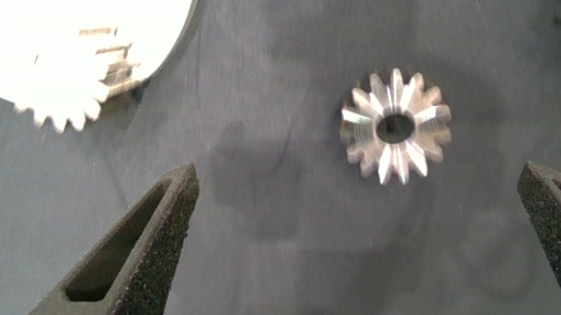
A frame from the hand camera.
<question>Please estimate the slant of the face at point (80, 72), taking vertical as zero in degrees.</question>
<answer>69</answer>
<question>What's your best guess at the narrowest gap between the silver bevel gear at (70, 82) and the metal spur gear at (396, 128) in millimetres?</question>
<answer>82</answer>
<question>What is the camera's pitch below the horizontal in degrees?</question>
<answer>69</answer>
